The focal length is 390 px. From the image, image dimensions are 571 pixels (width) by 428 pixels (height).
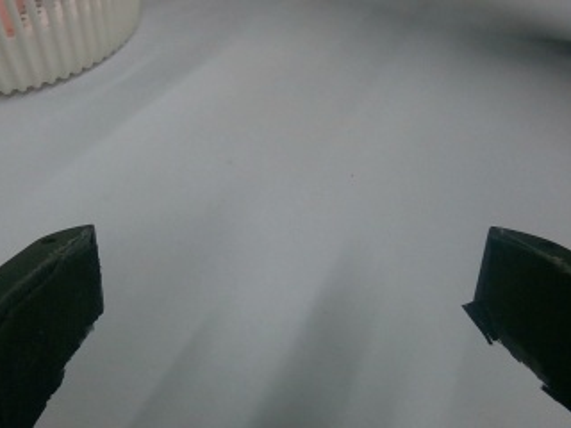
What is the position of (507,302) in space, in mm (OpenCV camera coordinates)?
(46, 18, 84)

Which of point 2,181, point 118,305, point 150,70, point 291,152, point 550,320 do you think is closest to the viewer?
point 550,320

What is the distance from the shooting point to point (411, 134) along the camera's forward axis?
0.758 feet

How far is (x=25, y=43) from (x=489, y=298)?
20.8 cm

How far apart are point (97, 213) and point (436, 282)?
14.7cm

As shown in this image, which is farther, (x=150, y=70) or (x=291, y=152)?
(x=150, y=70)

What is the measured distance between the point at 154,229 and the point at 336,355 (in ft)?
0.287

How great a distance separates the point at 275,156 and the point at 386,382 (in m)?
0.115

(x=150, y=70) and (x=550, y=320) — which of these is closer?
(x=550, y=320)

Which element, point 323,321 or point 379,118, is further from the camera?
point 379,118

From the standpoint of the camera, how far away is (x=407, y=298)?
0.162 metres

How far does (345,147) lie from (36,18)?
0.527ft

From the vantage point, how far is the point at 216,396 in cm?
12.4

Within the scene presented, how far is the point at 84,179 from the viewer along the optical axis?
167mm

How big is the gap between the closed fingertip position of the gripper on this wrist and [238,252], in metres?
0.051

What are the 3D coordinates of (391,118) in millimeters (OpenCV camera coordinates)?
(63, -57, 237)

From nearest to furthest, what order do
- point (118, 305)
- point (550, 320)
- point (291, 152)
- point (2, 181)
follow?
point (550, 320)
point (118, 305)
point (2, 181)
point (291, 152)

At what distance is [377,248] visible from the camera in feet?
0.574

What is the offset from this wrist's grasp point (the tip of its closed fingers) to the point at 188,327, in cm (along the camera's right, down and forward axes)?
(-3.5, 3.3, 2.2)

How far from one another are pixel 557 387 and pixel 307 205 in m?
0.120

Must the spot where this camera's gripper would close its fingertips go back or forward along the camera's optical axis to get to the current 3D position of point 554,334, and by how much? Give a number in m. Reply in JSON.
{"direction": "back", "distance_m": 0.039}

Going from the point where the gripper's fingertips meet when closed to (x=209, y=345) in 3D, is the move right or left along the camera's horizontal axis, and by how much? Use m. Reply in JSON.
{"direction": "left", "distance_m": 0.027}

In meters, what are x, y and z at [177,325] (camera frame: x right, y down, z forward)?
(-0.039, 0.040, 0.136)

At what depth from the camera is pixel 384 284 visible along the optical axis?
16.4cm

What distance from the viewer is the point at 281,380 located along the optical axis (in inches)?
5.19

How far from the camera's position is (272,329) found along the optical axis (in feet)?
0.467

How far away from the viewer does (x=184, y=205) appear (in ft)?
0.554
